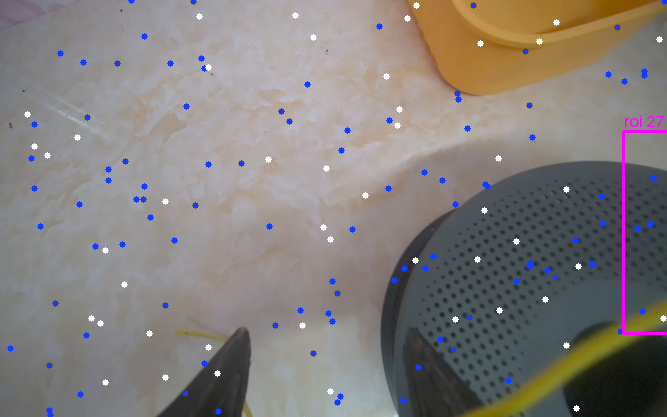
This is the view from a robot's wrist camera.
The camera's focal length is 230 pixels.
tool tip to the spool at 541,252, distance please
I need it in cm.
The distance from the fingertips to the spool at 541,252 is 11.2 centimetres.
